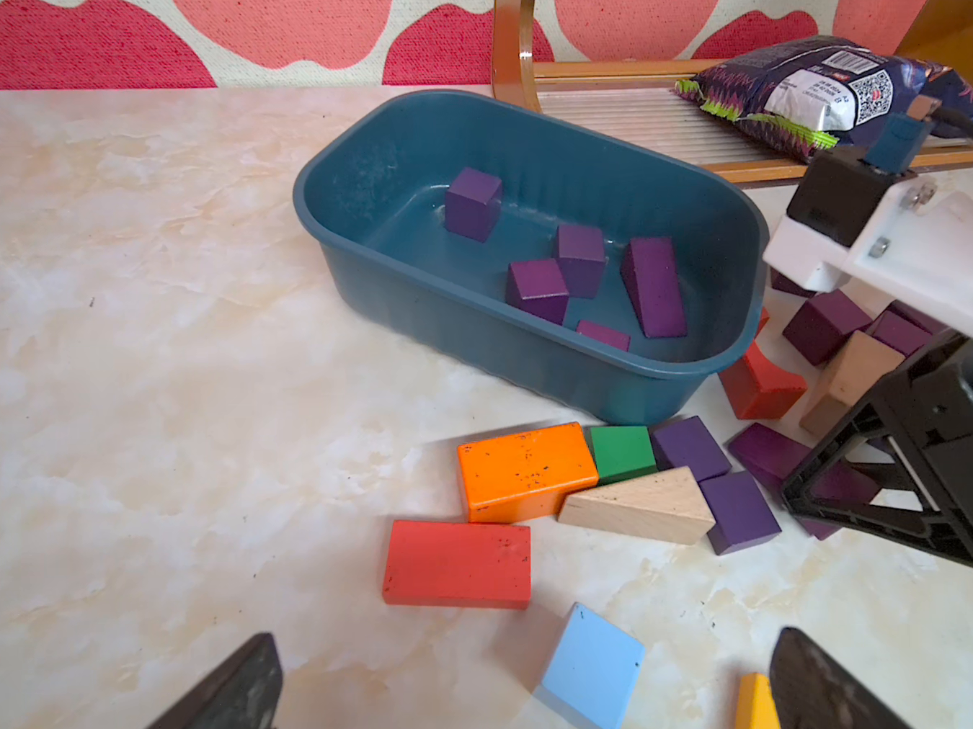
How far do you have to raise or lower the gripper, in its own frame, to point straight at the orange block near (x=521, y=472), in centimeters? down 4.1
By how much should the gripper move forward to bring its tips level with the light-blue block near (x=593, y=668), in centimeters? 4.7
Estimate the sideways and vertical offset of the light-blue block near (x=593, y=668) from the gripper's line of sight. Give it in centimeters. right 2.6, down 7.5
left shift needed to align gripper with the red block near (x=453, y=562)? yes
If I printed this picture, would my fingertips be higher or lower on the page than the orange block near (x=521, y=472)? lower
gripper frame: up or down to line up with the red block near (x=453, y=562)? down
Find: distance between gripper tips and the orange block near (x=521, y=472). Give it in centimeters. 11.5
